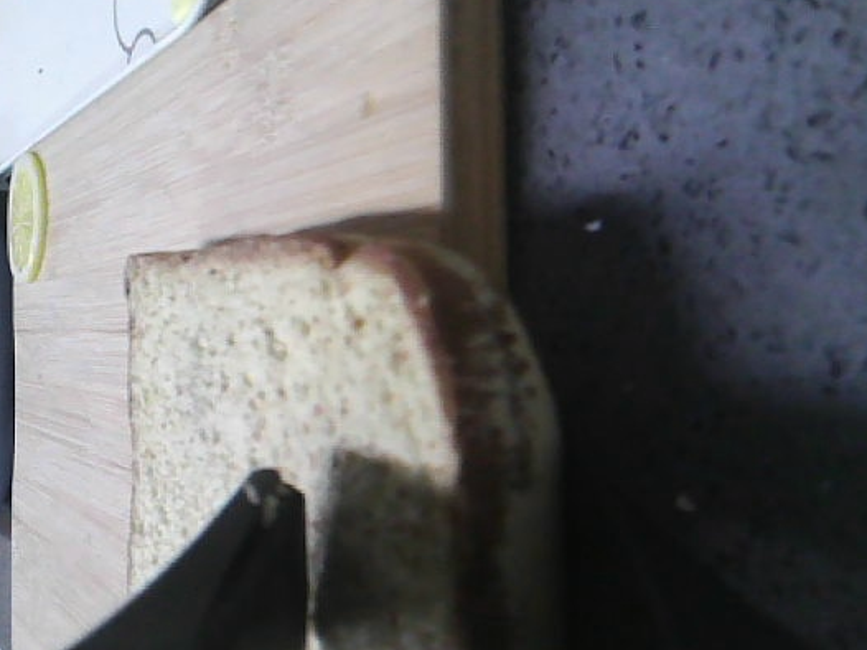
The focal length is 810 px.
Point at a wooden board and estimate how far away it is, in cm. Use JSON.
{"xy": [333, 94], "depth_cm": 17.4}
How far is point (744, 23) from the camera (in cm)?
12.0
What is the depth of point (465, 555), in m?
0.100
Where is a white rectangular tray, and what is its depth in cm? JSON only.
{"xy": [55, 32], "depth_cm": 39.6}
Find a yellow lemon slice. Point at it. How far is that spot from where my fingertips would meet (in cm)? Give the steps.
Where the fingertips would meet: at (424, 525), depth ≈ 11.7 cm
Yellow lemon slice: at (30, 210), depth ≈ 35.7 cm
Ahead = object depth − fingertip depth = 35.7 − 11.7 = 24.0 cm
Right of the fingertips ≈ -16.6 cm
Down from the fingertips ≈ -7.2 cm
Total distance = √(ahead² + right² + down²) = √(24.0² + (-16.6)² + (-7.2)²) = 30.1 cm
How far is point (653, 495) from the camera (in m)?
0.129
